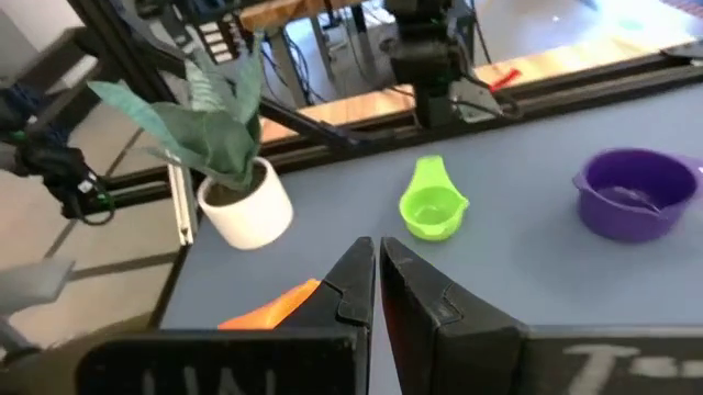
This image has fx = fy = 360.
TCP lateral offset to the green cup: Right by 0.085 metres
